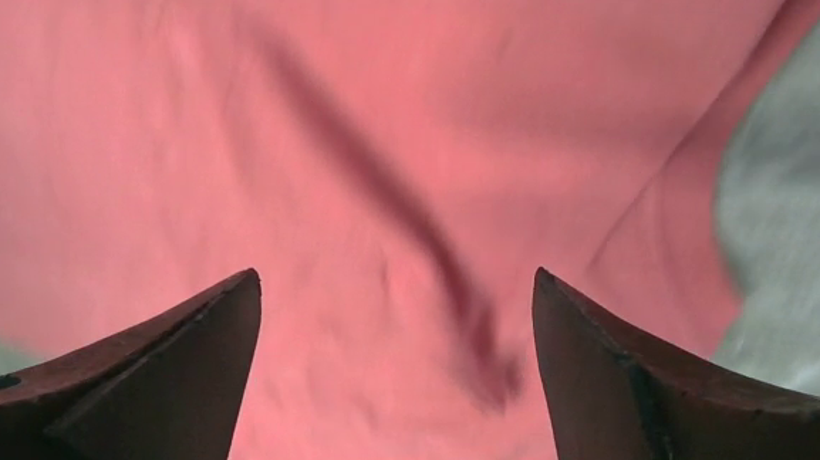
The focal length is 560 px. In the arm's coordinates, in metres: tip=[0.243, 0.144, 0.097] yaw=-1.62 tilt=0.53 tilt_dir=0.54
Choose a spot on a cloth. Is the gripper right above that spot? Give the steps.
Cloth: at (388, 94)
Going straight down, the gripper lands at: (471, 173)
Error right in the picture ≈ -0.035 m
Error up in the picture ≈ 0.030 m
Picture right, in the arm's axes = (cos(yaw), sin(yaw)) = (cos(-1.62), sin(-1.62)) = (-0.049, -0.999)
Picture up, in the arm's axes = (-sin(yaw), cos(yaw)) = (0.999, -0.049)
Move = error right * picture right + error up * picture up = -0.035 * (-0.049, -0.999) + 0.030 * (0.999, -0.049) = (0.032, 0.033) m
New position = tip + move = (0.243, 0.144) + (0.032, 0.033) = (0.275, 0.177) m
Length of the move = sqrt(0.032^2 + 0.033^2) = 0.046 m
Lined up (within 0.02 m)? 0.046 >= 0.02, so no
